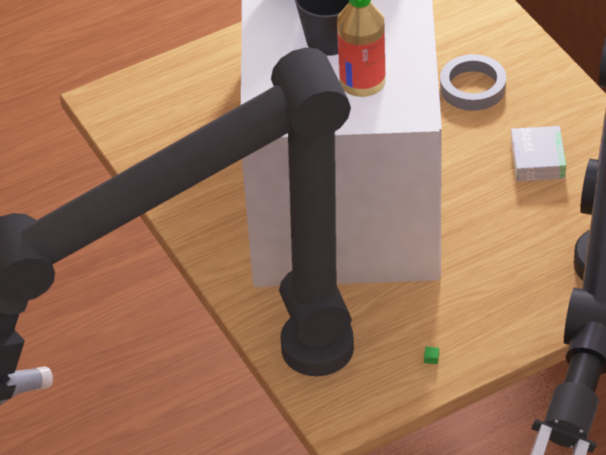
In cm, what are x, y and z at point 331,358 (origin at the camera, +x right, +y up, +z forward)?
(4.0, -18.3, 313.4)

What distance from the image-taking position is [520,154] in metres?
3.398

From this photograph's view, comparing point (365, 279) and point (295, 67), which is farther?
point (365, 279)

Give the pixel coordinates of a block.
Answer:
(431, 355)

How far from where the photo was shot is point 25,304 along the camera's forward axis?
2.939 metres

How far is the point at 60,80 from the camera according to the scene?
453.2 centimetres

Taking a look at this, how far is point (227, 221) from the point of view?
3.369 meters

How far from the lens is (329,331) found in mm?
3101

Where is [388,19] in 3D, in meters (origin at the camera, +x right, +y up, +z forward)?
(0.123, 0.298, 3.208)

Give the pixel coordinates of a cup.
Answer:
(320, 23)

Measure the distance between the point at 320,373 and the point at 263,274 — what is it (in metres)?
0.194

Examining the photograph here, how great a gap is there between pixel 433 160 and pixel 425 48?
177 millimetres

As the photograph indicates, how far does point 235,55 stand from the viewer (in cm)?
362.0

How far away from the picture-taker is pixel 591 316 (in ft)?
9.834

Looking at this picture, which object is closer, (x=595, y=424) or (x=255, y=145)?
(x=255, y=145)

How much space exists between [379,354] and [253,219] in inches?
10.31

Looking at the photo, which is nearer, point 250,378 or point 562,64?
point 562,64

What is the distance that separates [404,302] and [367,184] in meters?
0.215

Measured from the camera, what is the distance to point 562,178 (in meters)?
3.398
